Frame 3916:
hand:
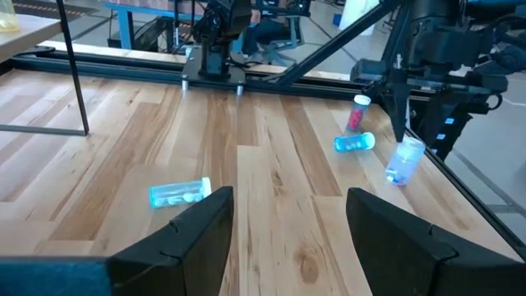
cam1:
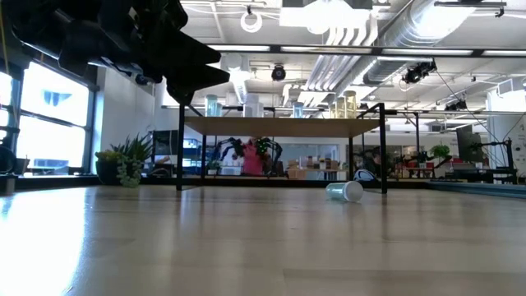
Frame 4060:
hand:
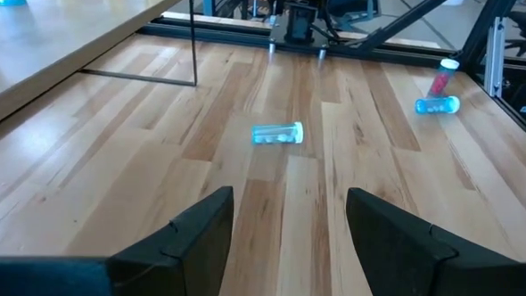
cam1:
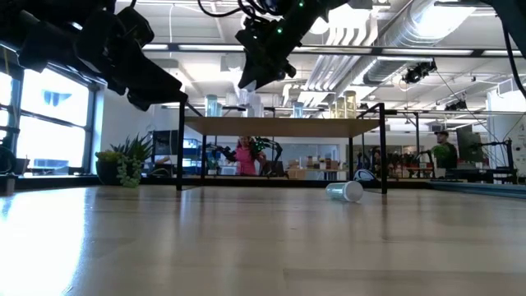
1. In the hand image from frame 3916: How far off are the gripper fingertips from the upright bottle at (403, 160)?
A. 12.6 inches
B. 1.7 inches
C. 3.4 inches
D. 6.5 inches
A. 12.6 inches
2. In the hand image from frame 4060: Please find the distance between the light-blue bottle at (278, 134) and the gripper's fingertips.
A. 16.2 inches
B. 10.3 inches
B. 10.3 inches
